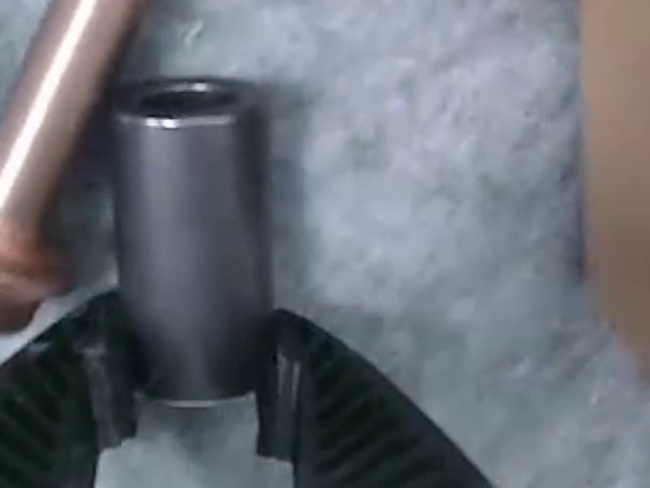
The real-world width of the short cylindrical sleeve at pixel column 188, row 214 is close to 2 cm.
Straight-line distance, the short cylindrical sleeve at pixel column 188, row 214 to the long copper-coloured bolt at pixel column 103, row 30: 2 cm.
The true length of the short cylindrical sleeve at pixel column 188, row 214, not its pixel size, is 4 cm.
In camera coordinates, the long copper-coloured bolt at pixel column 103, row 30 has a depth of 10 cm.
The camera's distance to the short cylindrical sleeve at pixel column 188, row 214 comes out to 11 cm.
